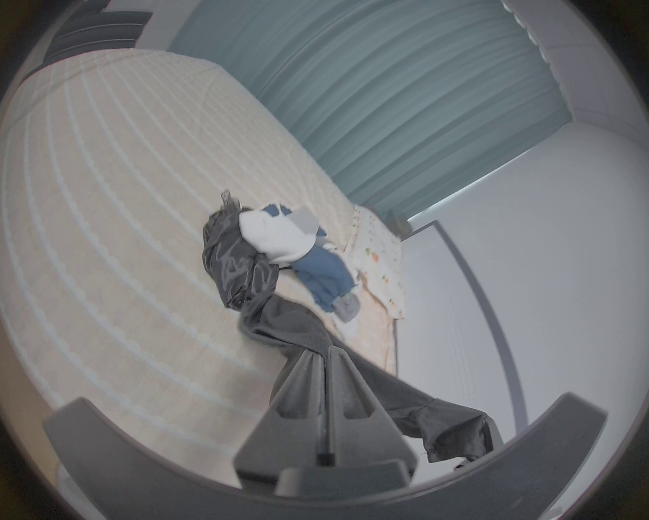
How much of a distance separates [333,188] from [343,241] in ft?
1.500

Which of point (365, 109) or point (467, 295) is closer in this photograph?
point (467, 295)

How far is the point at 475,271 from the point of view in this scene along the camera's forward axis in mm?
680

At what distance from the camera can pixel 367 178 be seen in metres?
1.407

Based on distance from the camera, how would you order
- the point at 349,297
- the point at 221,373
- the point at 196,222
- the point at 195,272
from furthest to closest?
the point at 349,297 → the point at 196,222 → the point at 195,272 → the point at 221,373

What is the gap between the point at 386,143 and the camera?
1.192 meters

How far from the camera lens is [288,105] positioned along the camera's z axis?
1.146 m

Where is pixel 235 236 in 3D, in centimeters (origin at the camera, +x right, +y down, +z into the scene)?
(-18.5, -5.0, 34.2)

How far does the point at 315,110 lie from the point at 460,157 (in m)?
1.247

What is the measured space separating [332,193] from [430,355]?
0.955m

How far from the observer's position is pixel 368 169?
135.6cm

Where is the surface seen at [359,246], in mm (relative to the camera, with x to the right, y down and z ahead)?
(156, -57, 770)

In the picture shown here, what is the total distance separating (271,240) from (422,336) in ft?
2.319

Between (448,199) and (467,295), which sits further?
(448,199)

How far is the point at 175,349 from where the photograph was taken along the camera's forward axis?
7.90 inches

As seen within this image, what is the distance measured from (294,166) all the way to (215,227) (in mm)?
626

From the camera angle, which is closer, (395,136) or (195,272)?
(195,272)

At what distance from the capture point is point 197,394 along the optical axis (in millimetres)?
190

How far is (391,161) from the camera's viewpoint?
127.4 cm

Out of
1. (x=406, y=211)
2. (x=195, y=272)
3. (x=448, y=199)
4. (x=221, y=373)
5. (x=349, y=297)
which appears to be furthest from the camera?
(x=406, y=211)

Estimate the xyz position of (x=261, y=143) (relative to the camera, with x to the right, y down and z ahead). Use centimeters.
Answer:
(-27.8, -51.5, 66.2)

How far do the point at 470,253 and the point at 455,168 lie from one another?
0.883 m

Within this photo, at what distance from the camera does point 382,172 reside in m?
1.348
